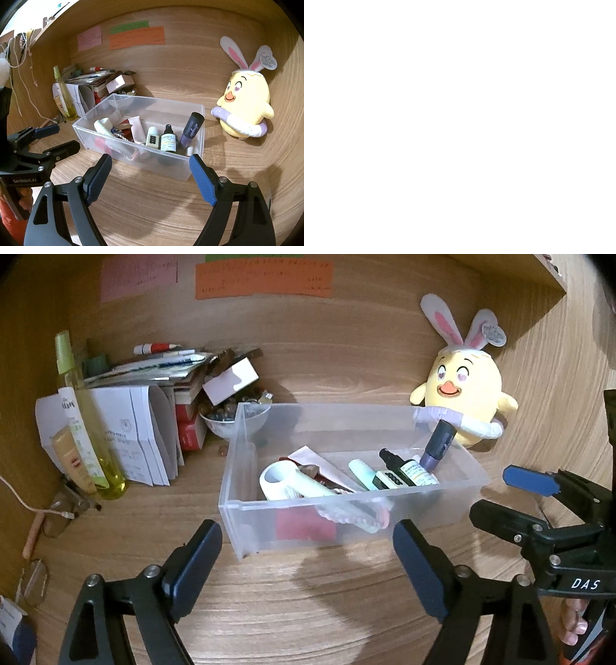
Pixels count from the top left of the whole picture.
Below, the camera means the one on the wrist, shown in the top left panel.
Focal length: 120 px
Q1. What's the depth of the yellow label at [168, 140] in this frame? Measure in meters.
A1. Approximately 0.215 meters.

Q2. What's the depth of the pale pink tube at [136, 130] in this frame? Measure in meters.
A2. Approximately 0.285 meters.

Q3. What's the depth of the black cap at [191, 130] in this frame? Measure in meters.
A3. Approximately 0.198 meters.

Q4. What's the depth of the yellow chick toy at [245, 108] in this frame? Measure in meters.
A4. Approximately 0.186 meters.

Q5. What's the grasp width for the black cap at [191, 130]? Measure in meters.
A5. Approximately 0.025 meters.

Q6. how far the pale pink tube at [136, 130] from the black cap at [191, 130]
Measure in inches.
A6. Approximately 5.3 inches.

